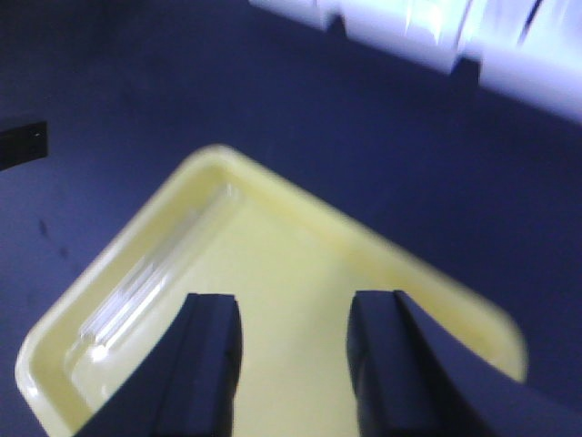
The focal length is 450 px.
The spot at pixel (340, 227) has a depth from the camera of 35.1 cm.
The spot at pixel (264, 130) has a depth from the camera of 46.6 cm.
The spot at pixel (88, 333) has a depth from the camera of 39.7 cm.
